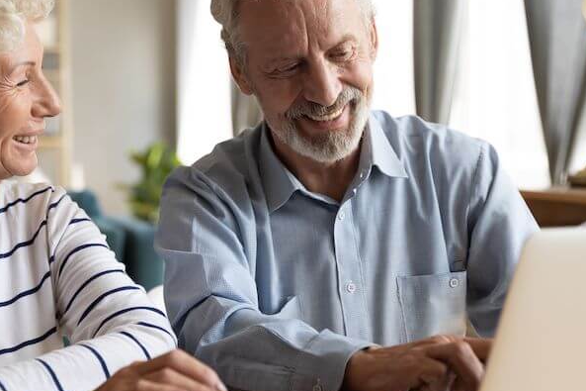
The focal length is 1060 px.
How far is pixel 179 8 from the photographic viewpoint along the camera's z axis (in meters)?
7.83

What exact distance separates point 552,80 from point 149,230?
1977mm

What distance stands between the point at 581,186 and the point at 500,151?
53.6 inches

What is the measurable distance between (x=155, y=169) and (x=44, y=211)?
5650 mm

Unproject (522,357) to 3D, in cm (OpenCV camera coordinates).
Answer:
(21, 15, 99)

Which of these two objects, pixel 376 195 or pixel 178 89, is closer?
pixel 376 195

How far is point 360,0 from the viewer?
1.80 m

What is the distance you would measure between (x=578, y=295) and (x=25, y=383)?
65cm

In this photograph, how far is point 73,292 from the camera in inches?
61.7

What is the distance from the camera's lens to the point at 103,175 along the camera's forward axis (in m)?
7.88

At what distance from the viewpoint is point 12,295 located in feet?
5.21

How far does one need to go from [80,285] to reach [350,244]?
1.51ft

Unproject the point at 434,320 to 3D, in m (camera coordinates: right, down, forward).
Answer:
(0.24, 0.21, 1.78)

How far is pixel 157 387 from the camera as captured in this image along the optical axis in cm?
113

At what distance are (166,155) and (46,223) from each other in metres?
5.82

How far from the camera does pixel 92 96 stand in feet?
25.7

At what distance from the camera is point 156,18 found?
8.00 m

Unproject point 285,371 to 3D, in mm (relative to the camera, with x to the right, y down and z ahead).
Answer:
(-10, 229, 1383)

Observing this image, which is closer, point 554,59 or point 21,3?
point 21,3

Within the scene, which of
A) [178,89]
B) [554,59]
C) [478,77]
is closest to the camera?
[554,59]

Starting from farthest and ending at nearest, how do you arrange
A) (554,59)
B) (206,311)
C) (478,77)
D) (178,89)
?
(178,89) > (478,77) > (554,59) > (206,311)

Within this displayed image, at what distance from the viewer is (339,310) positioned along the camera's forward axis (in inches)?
68.9

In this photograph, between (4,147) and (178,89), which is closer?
(4,147)
